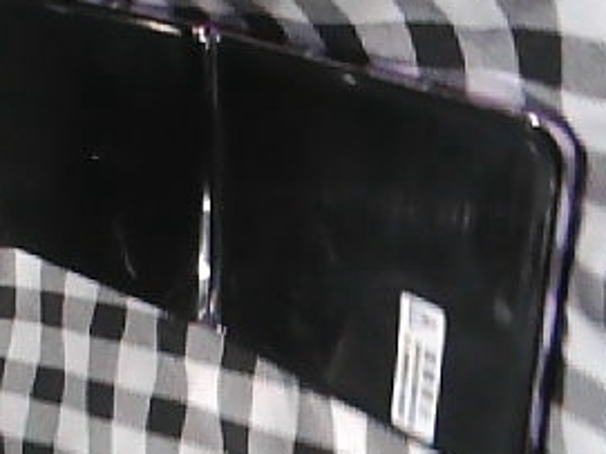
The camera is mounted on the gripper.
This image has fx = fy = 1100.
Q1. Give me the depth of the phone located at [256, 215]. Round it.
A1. 24cm

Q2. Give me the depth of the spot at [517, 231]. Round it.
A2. 20cm

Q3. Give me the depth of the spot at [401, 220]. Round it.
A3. 21cm

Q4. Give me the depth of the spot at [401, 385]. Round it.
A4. 22cm

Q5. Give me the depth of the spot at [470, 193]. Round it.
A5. 20cm

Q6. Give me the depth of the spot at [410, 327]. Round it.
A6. 22cm

